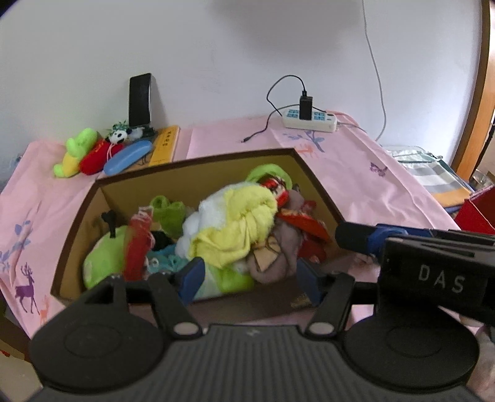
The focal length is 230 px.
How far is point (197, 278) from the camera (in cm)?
11.9
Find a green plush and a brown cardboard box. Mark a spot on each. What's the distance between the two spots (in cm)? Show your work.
Green plush: at (270, 169), depth ≈ 33.1 cm
Brown cardboard box: at (188, 182), depth ≈ 34.1 cm
Difference across the image ≈ 12.6 cm
Depth difference = 34.1 − 33.1 = 1.0 cm
Straight-line distance = √(difference across the image² + depth difference²) = √(12.6² + 1.0²) = 12.6 cm
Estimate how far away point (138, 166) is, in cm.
51.2
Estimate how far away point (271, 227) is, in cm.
24.6
